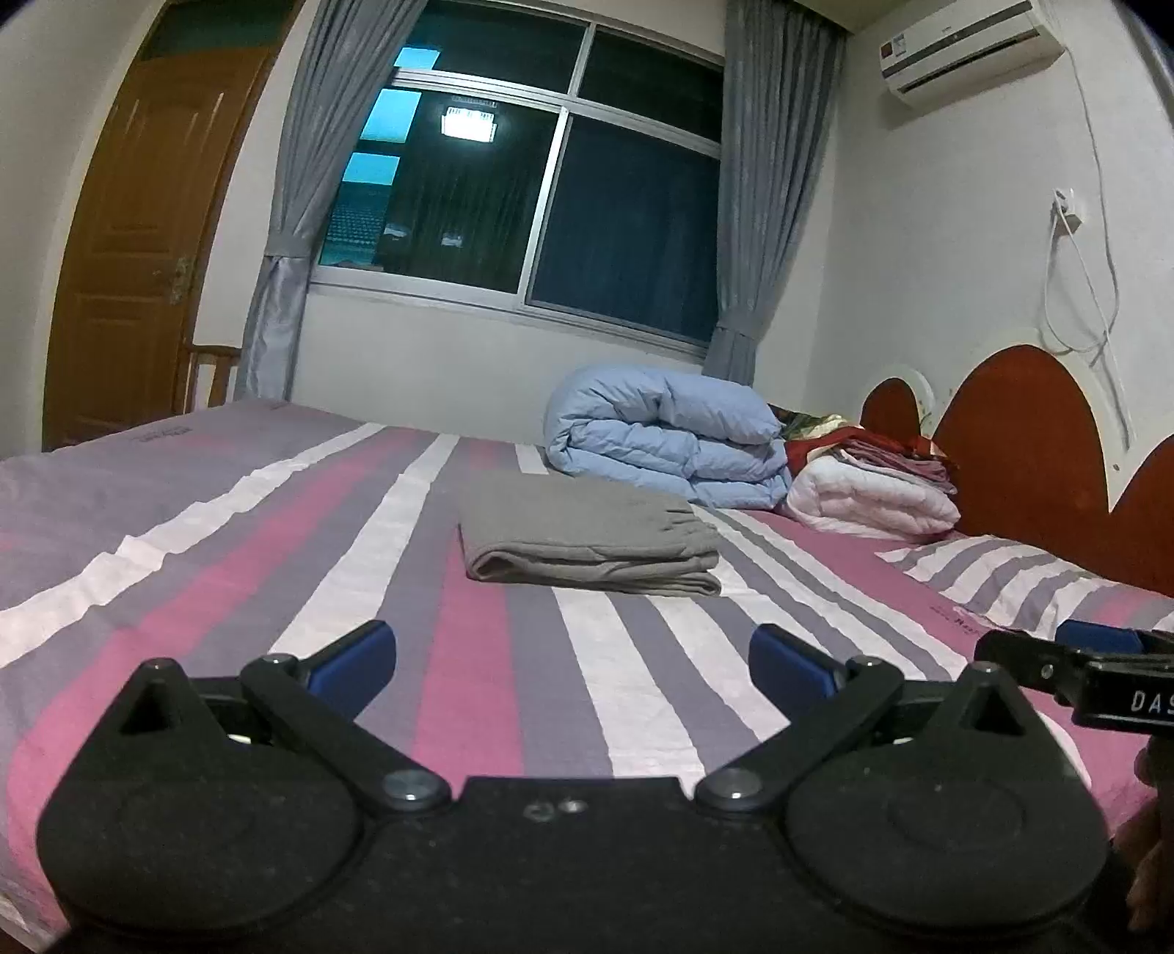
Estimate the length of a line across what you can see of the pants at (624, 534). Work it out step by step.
Physical size ≈ 29.2 cm
Opposite edges: (457, 522), (719, 542)
Size in the image = √((719 − 457)² + (542 − 522)²) = 263 px
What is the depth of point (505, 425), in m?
1.937
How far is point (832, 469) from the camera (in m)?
1.118
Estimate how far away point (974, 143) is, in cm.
112.8
